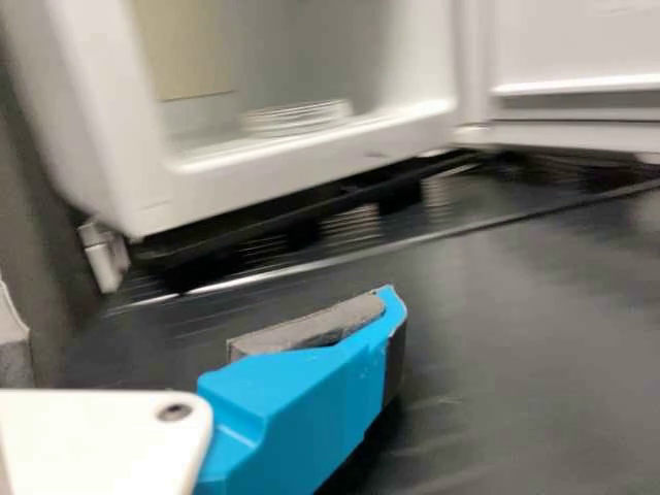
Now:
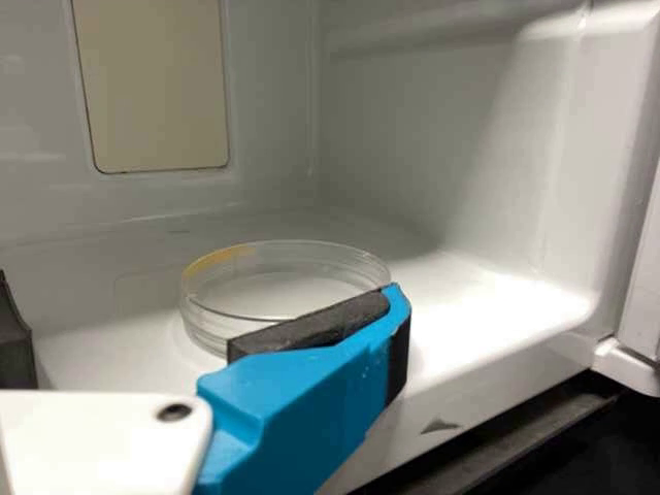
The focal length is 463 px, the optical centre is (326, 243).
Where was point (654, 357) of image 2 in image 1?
[480, 121]
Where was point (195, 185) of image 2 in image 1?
[214, 105]
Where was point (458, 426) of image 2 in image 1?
[385, 159]
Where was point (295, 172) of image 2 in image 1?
[276, 92]
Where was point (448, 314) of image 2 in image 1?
[376, 119]
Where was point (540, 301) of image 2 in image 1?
[424, 109]
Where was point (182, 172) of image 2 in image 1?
[204, 97]
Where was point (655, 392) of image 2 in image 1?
[484, 140]
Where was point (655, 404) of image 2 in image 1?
[492, 154]
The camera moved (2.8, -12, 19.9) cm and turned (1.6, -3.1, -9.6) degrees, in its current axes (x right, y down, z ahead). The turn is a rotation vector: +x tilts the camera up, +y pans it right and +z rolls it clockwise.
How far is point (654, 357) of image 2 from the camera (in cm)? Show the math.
In image 1: (480, 121)
Lens distortion: small
Without the rotation = (480, 121) rotated by (-1.6, 3.1, 9.6) degrees = (525, 162)
Shift in y = 162 - 357 = -195 px
Pixels from centre = 162 - 243 = -81 px
Depth = (focal length * move down - pixels from centre * move ahead) / shift = (463 * (-12) - (-81) * 19.9) / (-195) = (-5556 - (-1611.9)) / (-195) = -3944.1 / (-195) = 20.2 cm
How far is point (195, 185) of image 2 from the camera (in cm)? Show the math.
In image 1: (214, 105)
Lens distortion: small
Without the rotation = (214, 105) rotated by (-1.6, 3.1, 9.6) degrees = (264, 106)
Shift in y = 106 - 185 = -79 px
Pixels from centre = 106 - 243 = -137 px
Depth = (focal length * move down - pixels from centre * move ahead) / shift = (463 * (-12) - (-137) * 19.9) / (-79) = (-5556 - (-2726.3)) / (-79) = -2829.7 / (-79) = 35.8 cm
